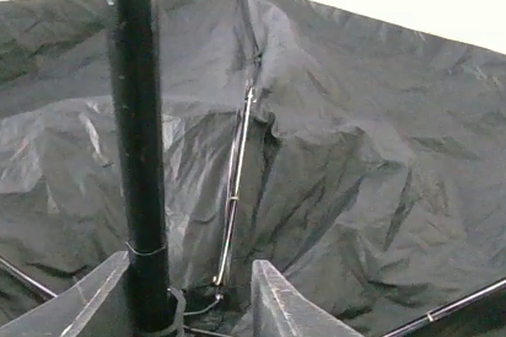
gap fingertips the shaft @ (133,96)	2.8in
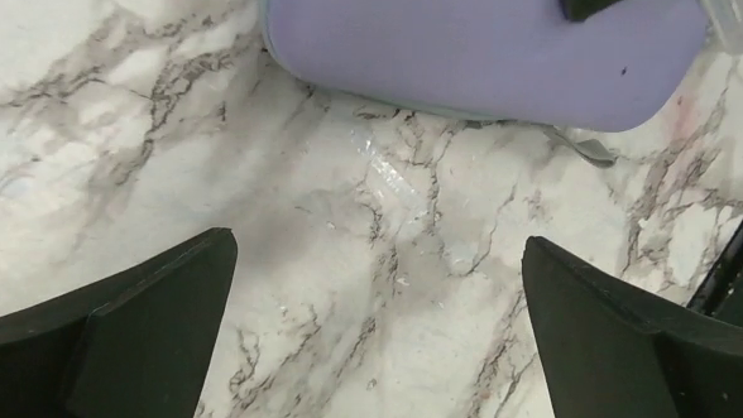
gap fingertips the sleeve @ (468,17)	3.4in
